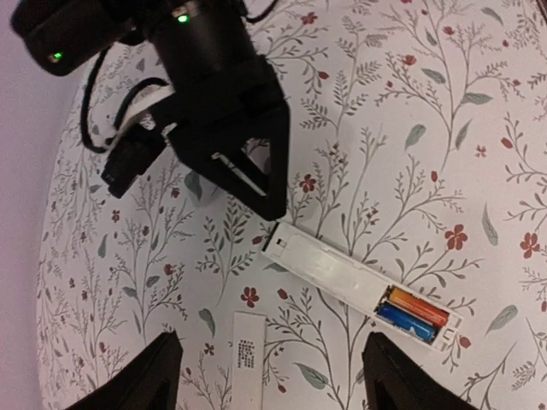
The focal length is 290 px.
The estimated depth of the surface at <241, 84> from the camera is 133 mm.
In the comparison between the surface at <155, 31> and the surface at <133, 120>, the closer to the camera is the surface at <155, 31>.
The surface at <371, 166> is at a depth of 215 mm.
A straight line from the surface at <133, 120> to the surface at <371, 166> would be 174 mm long.
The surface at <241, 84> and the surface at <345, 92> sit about 133 mm from each other.
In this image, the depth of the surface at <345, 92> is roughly 234 mm.
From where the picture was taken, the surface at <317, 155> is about 234 mm away.
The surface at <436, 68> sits 205 mm from the camera.
